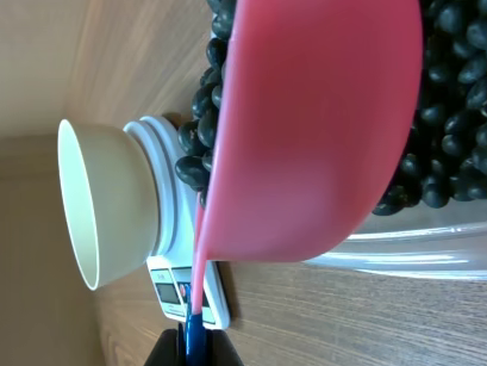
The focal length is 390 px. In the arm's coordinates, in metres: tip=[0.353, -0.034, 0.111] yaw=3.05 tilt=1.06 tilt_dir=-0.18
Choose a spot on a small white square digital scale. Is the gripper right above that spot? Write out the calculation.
Small white square digital scale: pixel (154, 131)
Where the gripper would land: (474, 242)
Error right in the picture ≈ -0.274 m
Error up in the picture ≈ 0.006 m
Picture right, in the arm's axes = (cos(yaw), sin(yaw)) = (cos(3.05), sin(3.05)) = (-0.996, 0.091)
Picture up, in the arm's axes = (-sin(yaw), cos(yaw)) = (-0.091, -0.996)
Move = error right × picture right + error up × picture up = -0.274 × (-0.996, 0.091) + 0.006 × (-0.091, -0.996) = (0.272, -0.031) m
Target = tip + move = (0.353, -0.034) + (0.272, -0.031) = (0.625, -0.065) m
Distance to move = √(0.272² + (-0.031)²) = 0.274 m
Lined up (within 0.02 m)? 0.274 ≥ 0.02, so no
